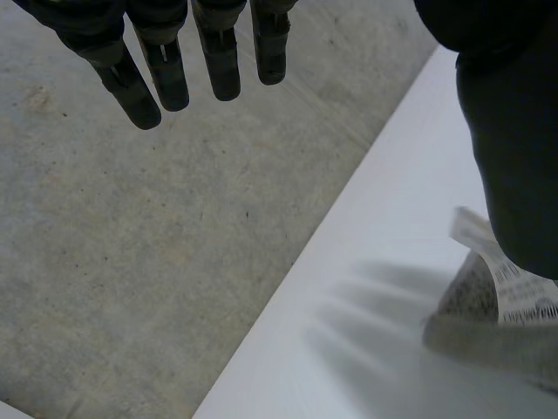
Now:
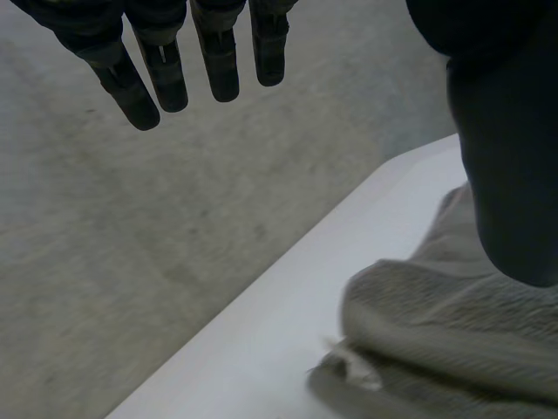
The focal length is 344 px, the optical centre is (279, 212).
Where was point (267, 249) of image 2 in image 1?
[415, 46]
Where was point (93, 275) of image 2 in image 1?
[250, 108]
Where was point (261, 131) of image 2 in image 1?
out of view
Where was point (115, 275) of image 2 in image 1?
[270, 104]
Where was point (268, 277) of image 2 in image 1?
[431, 70]
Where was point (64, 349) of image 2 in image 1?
[249, 184]
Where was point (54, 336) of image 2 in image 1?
[236, 173]
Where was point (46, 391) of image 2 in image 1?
[248, 224]
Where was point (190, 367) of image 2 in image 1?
[385, 167]
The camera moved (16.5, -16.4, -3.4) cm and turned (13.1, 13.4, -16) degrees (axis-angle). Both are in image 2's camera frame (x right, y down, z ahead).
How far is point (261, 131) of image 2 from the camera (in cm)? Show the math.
Match in image 1: out of view, so can't triangulate
Depth ≈ 75.0 cm
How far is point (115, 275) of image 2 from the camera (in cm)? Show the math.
Match in image 1: (270, 104)
Lens distortion: small
Corrected for the turn = (270, 104) rotated by (-13.1, -13.4, 16) degrees = (210, 174)
Disparity in y = 174 - 275 = -101 px
Pixels from centre = 174 - 212 = -38 px
Depth = (focal length · move down - pixels from centre · move ahead) / disparity = (344 · (-16.4) - (-38) · (-3.4)) / (-101) = (-5641.6 - 129.2) / (-101) = -5770.8 / (-101) = 57.1 cm
